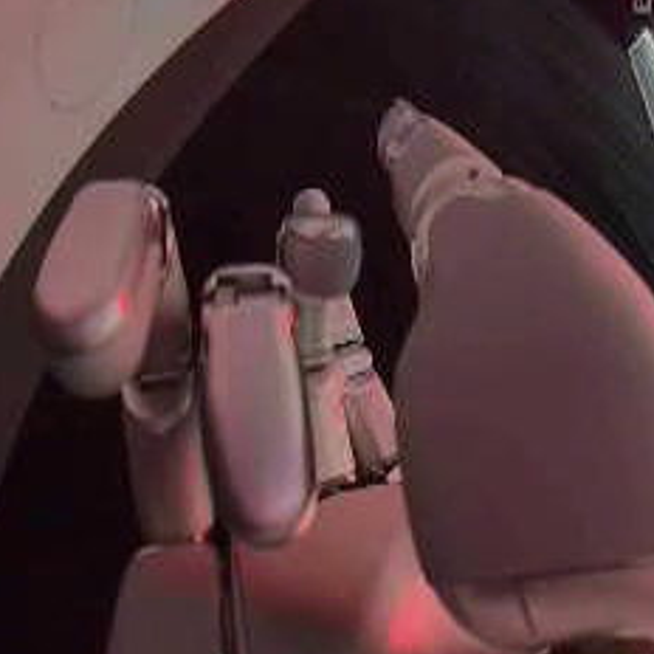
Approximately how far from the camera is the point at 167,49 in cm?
21.1

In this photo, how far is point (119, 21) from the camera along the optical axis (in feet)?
0.515

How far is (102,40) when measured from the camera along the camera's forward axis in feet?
0.505

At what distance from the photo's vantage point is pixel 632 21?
1.697 metres

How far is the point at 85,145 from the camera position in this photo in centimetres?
18.4
